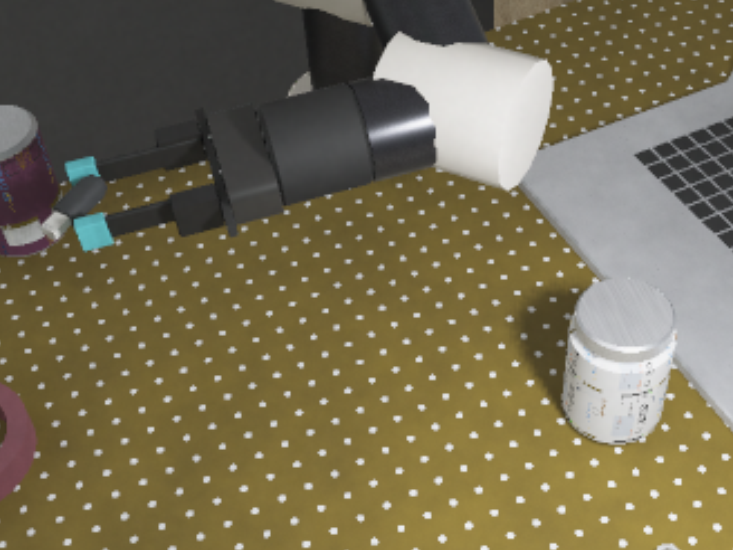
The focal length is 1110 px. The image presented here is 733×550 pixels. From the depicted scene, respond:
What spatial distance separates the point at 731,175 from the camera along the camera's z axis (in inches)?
36.72

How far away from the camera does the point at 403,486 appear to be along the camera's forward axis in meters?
0.758

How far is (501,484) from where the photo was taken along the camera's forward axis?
75.4cm

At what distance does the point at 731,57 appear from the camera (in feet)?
3.497

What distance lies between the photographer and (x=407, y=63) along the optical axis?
714mm

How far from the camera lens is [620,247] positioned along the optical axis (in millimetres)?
883

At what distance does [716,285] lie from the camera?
0.849 metres

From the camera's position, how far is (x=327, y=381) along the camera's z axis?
0.824m

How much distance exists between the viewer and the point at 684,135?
971mm
